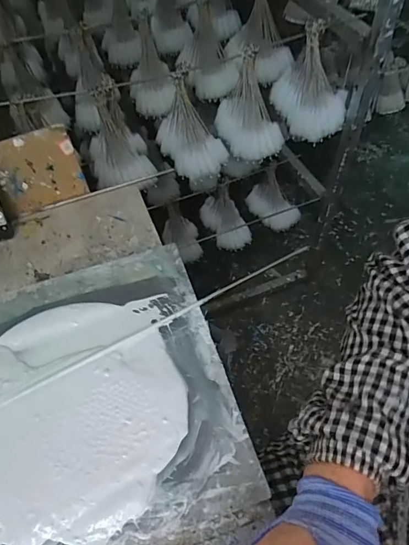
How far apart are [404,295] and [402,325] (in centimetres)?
2.6

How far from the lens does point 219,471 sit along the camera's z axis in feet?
1.285

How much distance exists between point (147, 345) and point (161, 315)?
0.147 feet

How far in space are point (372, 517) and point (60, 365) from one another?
35.3cm

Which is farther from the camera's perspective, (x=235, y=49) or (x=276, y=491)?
(x=235, y=49)

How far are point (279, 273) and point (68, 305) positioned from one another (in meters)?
0.936

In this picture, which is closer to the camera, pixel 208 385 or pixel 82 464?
pixel 82 464

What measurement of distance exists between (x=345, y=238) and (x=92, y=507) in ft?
4.215

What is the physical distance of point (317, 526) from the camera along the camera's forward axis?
252mm

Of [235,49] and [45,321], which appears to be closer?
[45,321]

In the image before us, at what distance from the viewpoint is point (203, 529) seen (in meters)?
0.366

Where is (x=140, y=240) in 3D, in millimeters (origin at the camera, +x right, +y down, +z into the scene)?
(-94, -44, 593)

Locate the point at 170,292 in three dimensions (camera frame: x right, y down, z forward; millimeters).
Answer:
(-45, 28, 528)

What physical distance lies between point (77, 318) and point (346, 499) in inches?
14.35

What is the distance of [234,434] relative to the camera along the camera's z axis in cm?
41.4

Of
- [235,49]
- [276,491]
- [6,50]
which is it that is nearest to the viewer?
[276,491]

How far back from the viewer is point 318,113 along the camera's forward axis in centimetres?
89.6

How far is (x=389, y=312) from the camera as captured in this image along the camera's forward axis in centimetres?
34.8

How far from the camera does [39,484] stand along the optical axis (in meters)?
0.384

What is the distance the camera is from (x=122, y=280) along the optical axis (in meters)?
0.543

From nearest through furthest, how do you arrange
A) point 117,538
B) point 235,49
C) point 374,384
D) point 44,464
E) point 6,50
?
point 374,384 < point 117,538 < point 44,464 < point 6,50 < point 235,49

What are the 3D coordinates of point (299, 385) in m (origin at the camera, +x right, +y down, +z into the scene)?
(0.269, 0.326, 1.137)

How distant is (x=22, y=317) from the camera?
0.512 m
